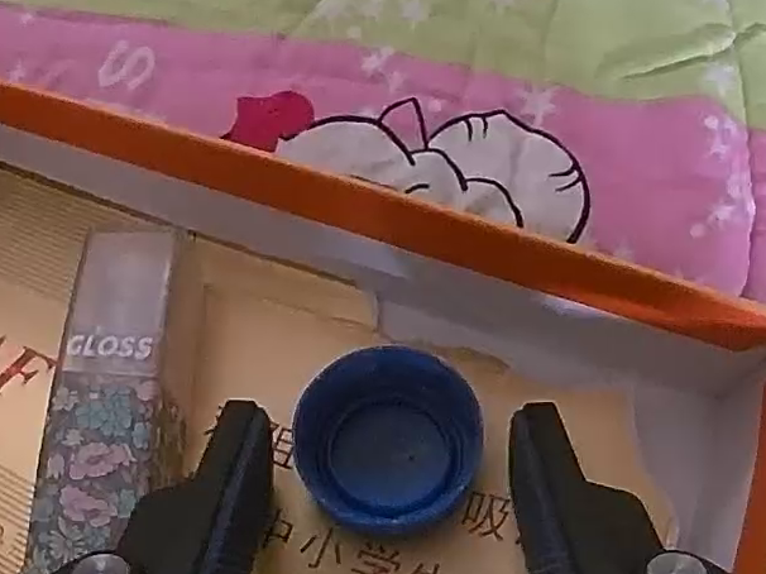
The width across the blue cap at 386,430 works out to 3.0 centimeters.
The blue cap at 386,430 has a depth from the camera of 12.7 centimeters.
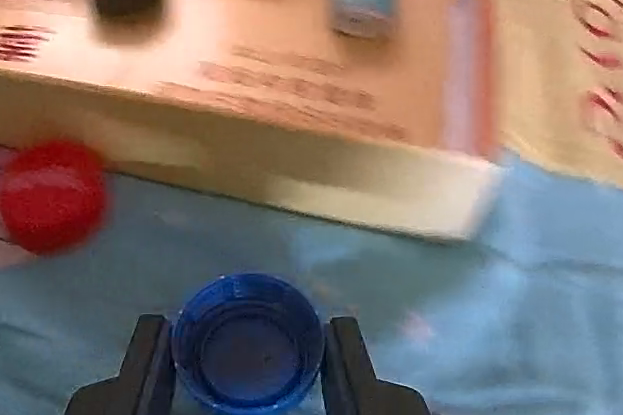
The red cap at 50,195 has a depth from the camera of 15.0 centimeters.
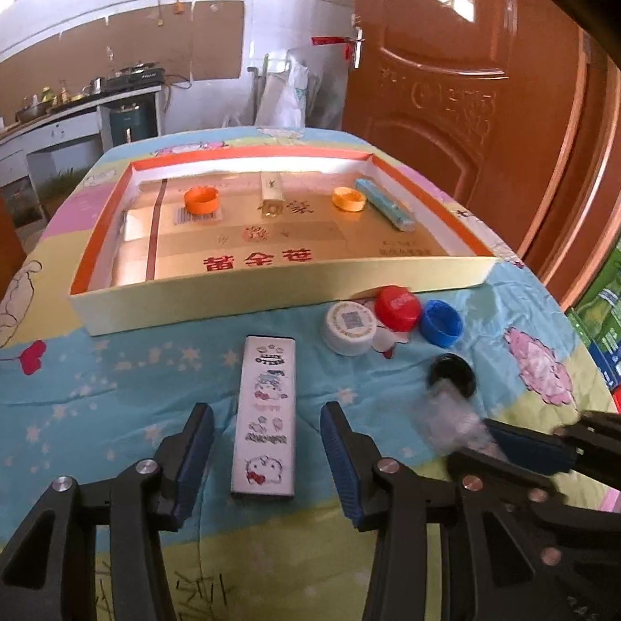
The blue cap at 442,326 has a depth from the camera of 16.5 centimeters.
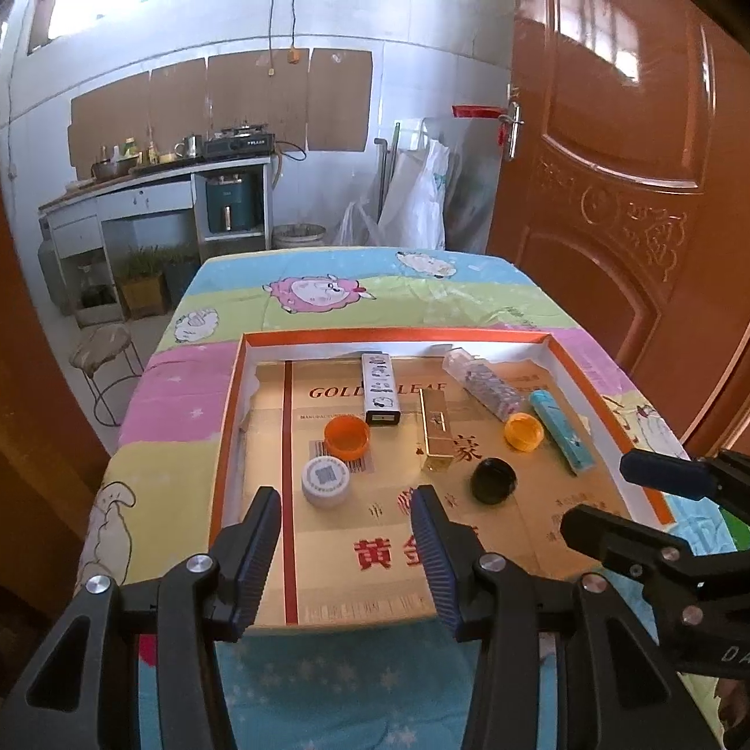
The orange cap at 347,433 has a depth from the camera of 23.3 centimeters.
